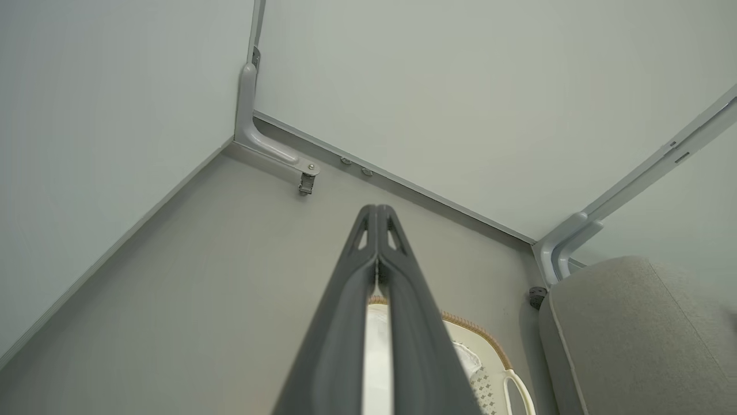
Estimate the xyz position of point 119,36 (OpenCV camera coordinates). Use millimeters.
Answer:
(-244, -158, 260)

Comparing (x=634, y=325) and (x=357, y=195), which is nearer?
(x=634, y=325)

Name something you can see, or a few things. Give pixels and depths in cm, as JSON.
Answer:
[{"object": "basket", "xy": [478, 335], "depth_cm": 46.6}]

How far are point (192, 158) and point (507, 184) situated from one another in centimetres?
74.7

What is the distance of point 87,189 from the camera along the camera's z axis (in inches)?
12.01

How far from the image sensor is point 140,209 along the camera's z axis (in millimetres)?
419

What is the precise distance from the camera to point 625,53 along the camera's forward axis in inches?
20.82

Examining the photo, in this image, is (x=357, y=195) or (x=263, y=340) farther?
(x=357, y=195)

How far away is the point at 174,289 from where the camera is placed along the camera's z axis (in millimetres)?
461

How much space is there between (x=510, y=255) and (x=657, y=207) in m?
0.405

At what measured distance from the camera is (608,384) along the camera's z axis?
459mm

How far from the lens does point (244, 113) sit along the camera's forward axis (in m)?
0.597

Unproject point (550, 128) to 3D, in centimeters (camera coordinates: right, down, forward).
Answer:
(42.6, -16.1, 64.8)

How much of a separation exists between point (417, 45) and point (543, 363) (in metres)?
0.793

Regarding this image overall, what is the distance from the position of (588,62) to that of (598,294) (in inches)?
18.55

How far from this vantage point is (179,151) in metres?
0.454

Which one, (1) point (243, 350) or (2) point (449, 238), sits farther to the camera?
(2) point (449, 238)

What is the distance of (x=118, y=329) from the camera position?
395 mm
